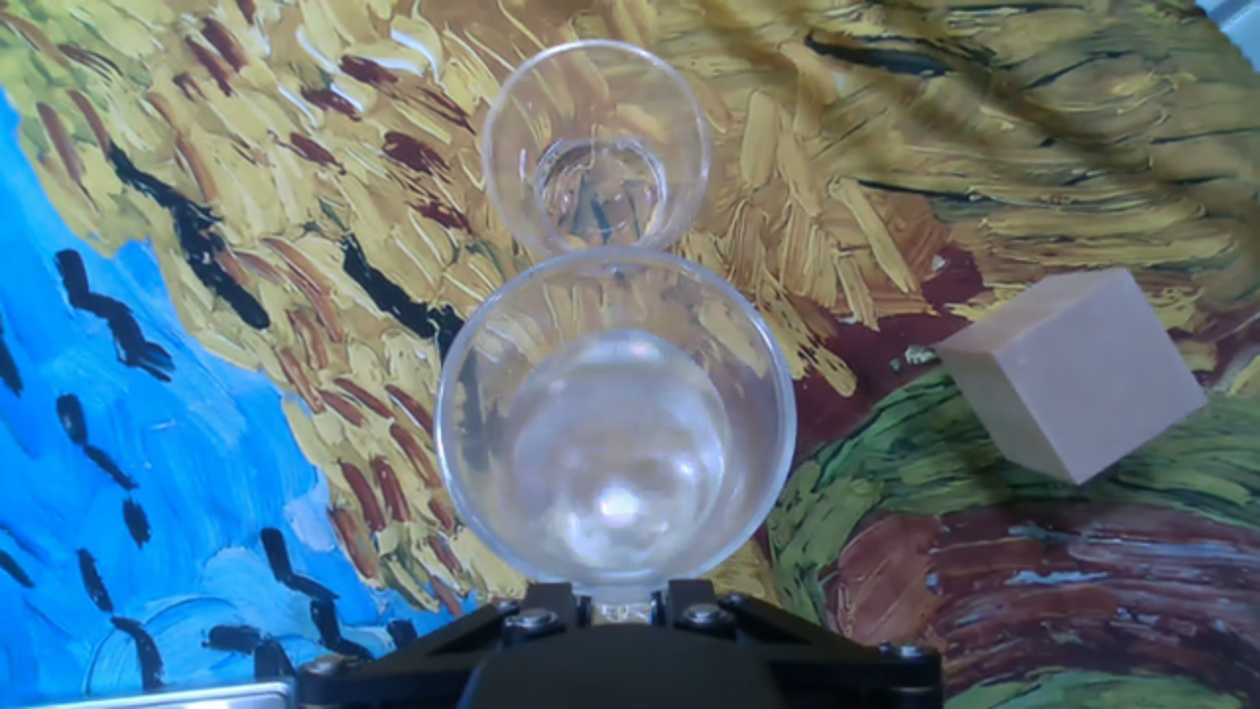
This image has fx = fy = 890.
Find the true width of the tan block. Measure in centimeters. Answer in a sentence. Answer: My estimate is 7.9 centimetres.
